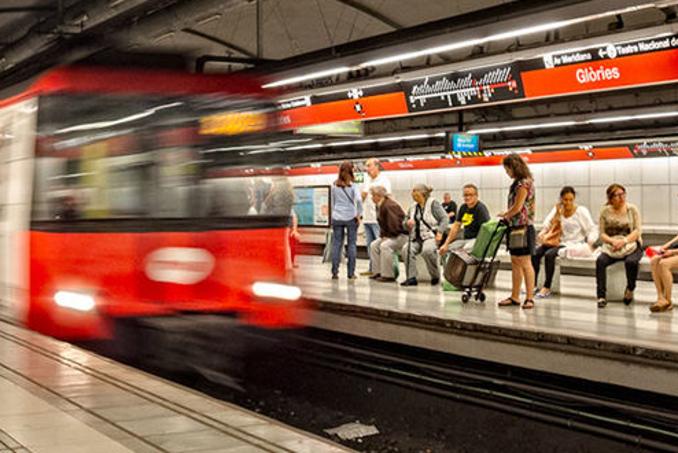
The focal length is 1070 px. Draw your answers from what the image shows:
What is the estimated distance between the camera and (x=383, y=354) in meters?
11.9

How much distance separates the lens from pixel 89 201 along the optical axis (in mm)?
9065

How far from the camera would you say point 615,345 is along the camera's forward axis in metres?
8.90

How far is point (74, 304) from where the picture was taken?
904 centimetres

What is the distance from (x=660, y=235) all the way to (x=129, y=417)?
768 inches

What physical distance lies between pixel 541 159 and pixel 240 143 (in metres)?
20.5

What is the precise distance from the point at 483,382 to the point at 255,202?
2.81 metres

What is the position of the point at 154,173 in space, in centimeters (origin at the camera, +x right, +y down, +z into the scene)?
(-159, -46, 922)

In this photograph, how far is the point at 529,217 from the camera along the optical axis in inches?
454

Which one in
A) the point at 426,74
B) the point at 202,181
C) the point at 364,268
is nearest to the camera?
the point at 202,181

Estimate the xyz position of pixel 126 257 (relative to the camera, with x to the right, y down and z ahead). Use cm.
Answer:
(-180, 26, 908)

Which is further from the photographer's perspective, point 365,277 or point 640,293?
point 365,277

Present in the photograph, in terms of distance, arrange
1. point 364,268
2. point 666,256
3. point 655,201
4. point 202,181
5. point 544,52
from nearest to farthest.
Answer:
point 202,181
point 666,256
point 544,52
point 364,268
point 655,201

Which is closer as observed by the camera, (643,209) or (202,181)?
(202,181)

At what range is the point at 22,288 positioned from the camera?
9.30 metres

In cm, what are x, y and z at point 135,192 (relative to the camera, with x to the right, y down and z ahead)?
(-175, -29, 916)

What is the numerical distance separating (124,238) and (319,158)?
24.3m

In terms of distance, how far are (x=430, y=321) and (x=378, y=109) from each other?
8954 millimetres

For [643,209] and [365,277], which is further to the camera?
[643,209]

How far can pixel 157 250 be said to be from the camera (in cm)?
916

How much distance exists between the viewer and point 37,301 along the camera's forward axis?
9.13 meters

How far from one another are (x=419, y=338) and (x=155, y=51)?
4.04 metres

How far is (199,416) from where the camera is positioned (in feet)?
22.8
